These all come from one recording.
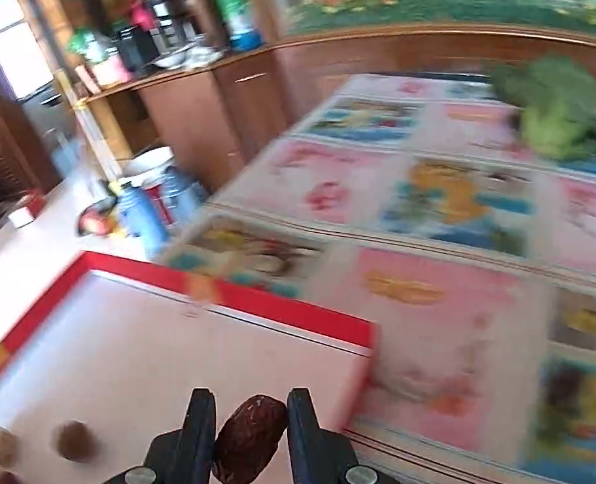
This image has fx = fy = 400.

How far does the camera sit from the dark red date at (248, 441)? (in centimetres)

around 10.3 cm

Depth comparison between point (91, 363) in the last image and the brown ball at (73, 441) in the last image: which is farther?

point (91, 363) in the last image

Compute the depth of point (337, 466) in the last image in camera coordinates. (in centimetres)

around 7.9 cm

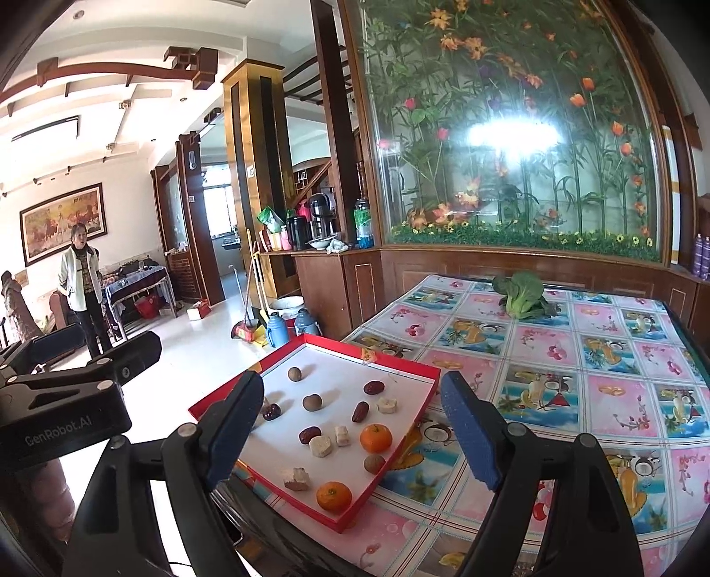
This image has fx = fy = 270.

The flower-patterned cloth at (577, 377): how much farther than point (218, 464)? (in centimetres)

around 23.4 cm

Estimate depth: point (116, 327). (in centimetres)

around 252.3 cm

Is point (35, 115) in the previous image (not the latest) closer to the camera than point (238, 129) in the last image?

no

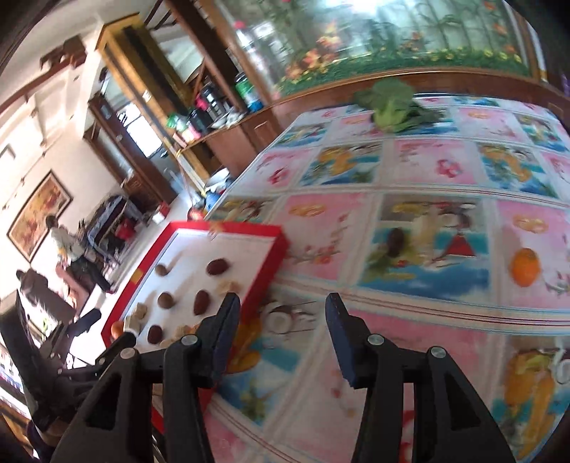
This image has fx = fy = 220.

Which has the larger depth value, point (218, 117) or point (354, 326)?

point (218, 117)

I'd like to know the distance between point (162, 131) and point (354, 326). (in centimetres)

around 230.9 cm

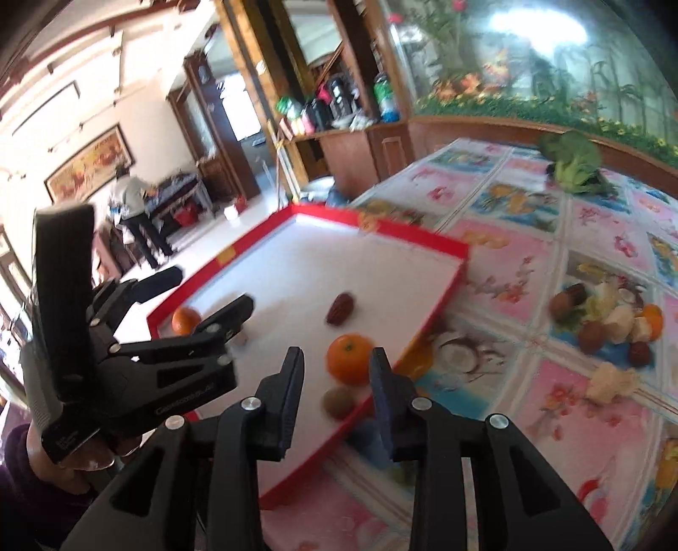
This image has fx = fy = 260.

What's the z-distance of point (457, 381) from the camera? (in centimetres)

around 15.2 cm

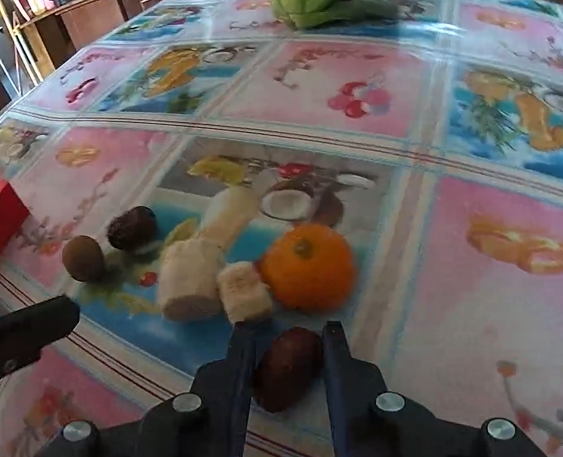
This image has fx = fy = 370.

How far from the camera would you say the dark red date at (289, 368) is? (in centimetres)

around 10.8 cm

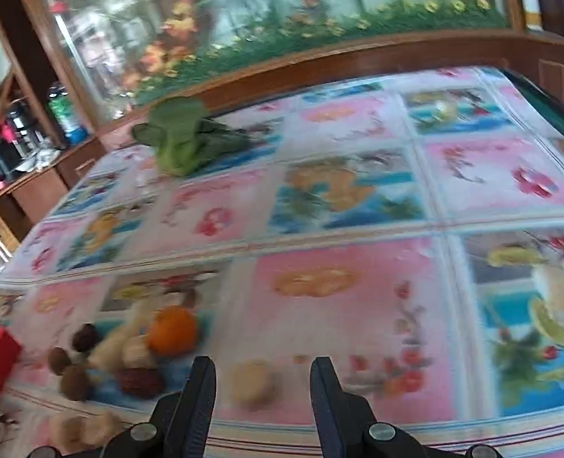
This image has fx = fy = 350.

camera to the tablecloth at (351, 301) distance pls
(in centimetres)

around 19.6 cm

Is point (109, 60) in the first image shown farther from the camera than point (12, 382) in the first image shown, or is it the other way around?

point (109, 60) in the first image shown

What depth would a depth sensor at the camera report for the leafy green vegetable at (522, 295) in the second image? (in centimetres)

around 49.2 cm

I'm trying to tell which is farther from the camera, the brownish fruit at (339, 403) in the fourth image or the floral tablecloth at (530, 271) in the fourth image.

the floral tablecloth

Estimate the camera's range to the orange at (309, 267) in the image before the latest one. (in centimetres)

around 11.8 cm

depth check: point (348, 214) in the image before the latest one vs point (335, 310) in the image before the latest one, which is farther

point (348, 214) in the image before the latest one

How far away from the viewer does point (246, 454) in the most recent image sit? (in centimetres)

around 13.7 cm

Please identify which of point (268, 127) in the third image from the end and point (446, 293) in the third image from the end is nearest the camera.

point (446, 293) in the third image from the end

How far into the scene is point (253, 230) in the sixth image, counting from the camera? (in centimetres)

around 28.3 cm

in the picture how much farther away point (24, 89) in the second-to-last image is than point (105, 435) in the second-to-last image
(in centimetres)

around 162.5 cm

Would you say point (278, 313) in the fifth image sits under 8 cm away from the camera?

no

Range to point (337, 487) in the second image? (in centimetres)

around 20.3 cm

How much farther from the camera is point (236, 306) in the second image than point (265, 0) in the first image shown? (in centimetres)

197.6 cm

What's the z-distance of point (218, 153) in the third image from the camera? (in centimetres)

around 160.0 cm

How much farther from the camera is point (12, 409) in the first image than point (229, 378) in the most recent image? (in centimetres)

4.4 cm

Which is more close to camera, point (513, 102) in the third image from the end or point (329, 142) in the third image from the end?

point (513, 102) in the third image from the end

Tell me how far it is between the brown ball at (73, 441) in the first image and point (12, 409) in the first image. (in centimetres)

around 9.5 cm

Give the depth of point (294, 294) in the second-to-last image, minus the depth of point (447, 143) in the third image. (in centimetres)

-12.2 cm

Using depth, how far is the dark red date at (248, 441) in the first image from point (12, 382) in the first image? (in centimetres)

around 25.3 cm

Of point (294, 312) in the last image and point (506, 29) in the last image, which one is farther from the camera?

point (506, 29) in the last image

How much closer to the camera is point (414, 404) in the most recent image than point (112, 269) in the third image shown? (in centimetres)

262.6 cm

